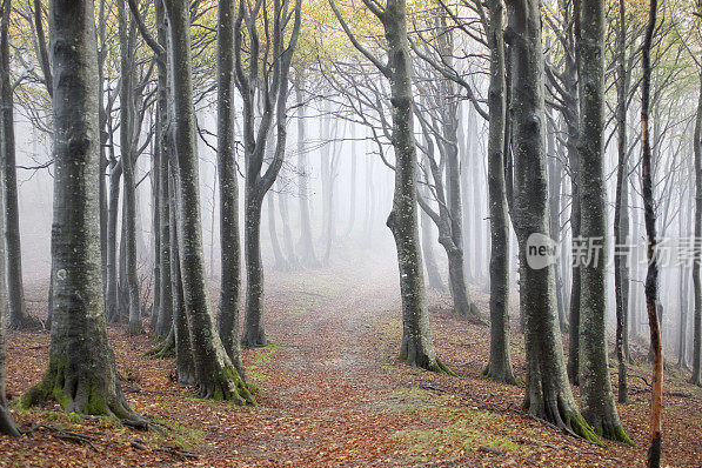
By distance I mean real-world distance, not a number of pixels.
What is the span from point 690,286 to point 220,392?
29.2m

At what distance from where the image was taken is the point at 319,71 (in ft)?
72.9

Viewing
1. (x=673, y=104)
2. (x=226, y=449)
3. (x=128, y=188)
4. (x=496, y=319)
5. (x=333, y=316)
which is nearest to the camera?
(x=226, y=449)

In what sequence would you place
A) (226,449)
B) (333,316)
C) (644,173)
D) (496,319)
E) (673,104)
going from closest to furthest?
(644,173) < (226,449) < (496,319) < (333,316) < (673,104)

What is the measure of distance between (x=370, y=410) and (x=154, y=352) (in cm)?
543

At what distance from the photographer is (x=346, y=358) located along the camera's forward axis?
13.6 m

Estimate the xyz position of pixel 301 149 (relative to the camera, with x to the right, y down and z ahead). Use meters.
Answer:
(-2.51, -4.21, 30.13)

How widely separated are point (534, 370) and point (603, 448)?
1290 mm

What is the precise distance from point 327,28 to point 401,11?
31.9ft

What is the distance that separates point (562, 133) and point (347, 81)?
24.4 feet

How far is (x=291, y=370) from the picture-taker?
39.4ft

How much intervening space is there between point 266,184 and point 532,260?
7.29m

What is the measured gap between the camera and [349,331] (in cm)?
1756

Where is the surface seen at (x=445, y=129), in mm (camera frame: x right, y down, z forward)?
(3362, -3737, 21930)

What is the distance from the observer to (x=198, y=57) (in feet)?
62.3

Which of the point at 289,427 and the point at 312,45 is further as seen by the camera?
the point at 312,45

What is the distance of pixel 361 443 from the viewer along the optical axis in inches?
283

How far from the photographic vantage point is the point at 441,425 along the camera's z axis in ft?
25.1

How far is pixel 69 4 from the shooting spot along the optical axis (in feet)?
22.1

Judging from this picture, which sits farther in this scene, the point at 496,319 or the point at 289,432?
the point at 496,319

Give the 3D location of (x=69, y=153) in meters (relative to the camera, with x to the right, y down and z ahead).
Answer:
(-3.24, -0.93, 6.75)

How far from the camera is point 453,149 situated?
22133 millimetres

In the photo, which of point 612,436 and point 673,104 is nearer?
point 612,436
